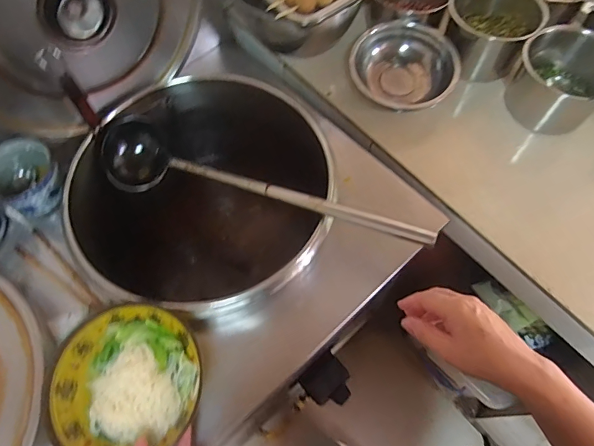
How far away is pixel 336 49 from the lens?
40.32 inches

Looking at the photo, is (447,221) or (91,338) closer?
(91,338)

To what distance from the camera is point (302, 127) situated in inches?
31.32

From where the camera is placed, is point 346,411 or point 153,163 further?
point 346,411

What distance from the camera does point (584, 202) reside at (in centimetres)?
80.4

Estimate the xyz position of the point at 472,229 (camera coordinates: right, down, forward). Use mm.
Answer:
(310, 10, 775)

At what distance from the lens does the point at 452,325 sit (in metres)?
0.47

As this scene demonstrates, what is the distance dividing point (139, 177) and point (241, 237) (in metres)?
0.30

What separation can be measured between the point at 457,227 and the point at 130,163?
629 mm

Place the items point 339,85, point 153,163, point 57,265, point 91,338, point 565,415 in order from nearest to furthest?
1. point 565,415
2. point 91,338
3. point 57,265
4. point 153,163
5. point 339,85

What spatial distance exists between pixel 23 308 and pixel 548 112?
990 mm

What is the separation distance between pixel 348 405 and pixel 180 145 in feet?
3.10

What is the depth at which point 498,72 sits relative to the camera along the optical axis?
894mm

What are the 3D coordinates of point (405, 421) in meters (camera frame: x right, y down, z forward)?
(0.333, 0.613, 1.386)

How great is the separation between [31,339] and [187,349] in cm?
23.6

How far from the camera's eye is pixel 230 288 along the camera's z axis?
0.99m

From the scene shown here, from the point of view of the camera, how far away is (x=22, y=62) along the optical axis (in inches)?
26.07

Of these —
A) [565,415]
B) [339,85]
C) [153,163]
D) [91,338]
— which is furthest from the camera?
[339,85]

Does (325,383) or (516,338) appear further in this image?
(325,383)

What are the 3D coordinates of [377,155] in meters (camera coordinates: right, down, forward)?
(0.156, -0.135, 0.840)

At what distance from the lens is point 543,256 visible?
0.75 metres

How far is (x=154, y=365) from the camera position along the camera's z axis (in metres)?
0.60

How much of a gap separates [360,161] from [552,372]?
0.50 m
